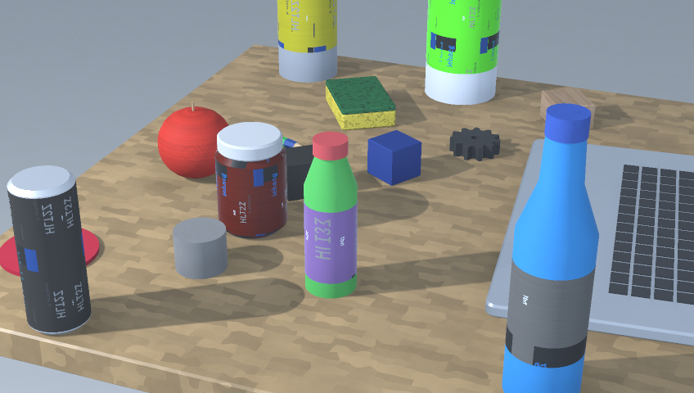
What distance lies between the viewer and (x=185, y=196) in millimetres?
1156

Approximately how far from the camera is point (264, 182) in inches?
41.27

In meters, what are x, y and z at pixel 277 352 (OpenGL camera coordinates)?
(-0.057, -0.126, -0.913)

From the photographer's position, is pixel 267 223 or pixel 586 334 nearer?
pixel 586 334

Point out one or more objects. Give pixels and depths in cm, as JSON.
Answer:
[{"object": "gear", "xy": [475, 144], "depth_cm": 123.4}, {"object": "bottle", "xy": [553, 265], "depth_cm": 78.9}]

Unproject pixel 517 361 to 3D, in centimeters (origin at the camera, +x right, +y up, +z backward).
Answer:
(12.7, -12.3, -83.9)

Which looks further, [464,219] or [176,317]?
[464,219]

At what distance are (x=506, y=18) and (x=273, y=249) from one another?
3737mm

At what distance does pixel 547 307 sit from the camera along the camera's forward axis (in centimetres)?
80.5

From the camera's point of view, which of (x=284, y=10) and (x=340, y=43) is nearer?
(x=284, y=10)

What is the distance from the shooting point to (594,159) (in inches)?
47.66

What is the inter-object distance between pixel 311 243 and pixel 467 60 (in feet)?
1.527

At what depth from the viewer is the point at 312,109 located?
1361mm

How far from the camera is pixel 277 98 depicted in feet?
4.562

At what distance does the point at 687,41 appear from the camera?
14.433 ft

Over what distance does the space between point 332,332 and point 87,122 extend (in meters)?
2.889

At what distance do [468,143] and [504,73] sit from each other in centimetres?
291.0

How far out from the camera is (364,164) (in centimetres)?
122.4
